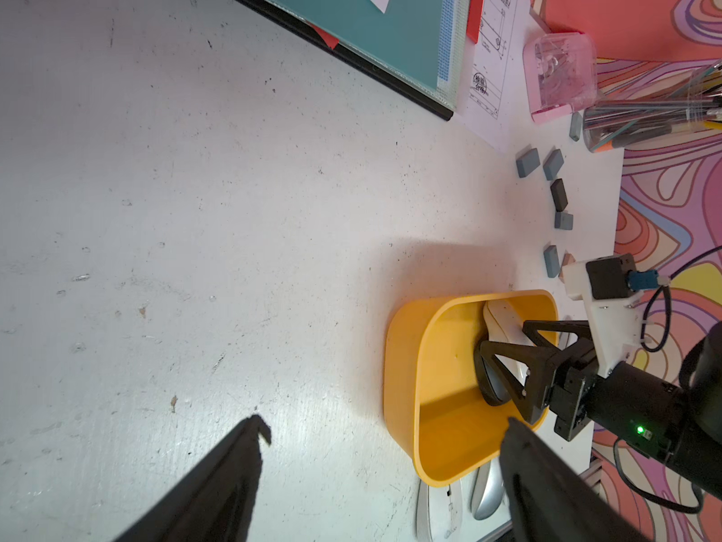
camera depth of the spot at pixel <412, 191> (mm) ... 314
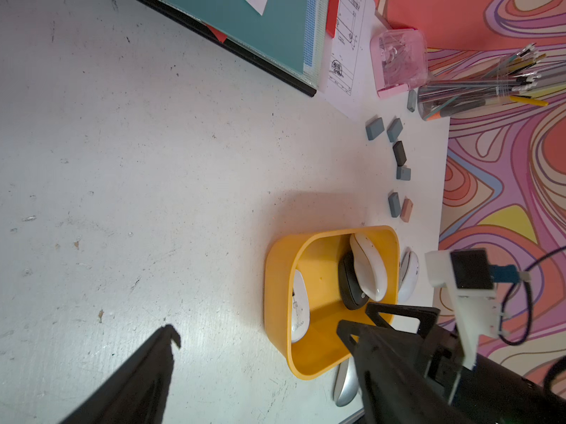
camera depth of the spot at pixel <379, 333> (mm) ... 255
